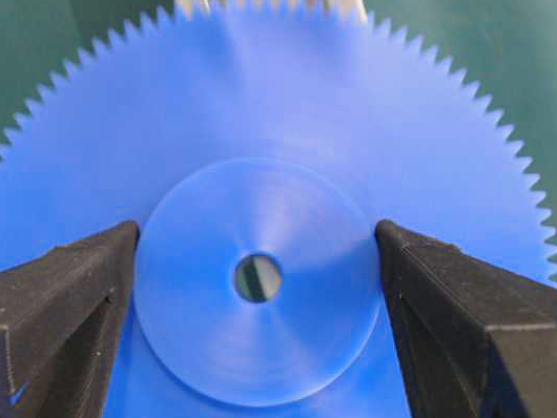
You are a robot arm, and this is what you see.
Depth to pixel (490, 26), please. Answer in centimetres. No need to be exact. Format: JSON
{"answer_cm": 22}
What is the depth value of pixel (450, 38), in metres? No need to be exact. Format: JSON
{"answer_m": 0.22}
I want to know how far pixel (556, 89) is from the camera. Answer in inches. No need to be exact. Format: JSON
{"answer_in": 9}
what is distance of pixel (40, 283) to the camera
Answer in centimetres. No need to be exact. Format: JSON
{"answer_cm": 12}
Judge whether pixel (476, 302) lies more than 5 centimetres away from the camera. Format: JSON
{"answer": true}
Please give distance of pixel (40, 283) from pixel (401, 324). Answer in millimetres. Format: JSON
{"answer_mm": 73}
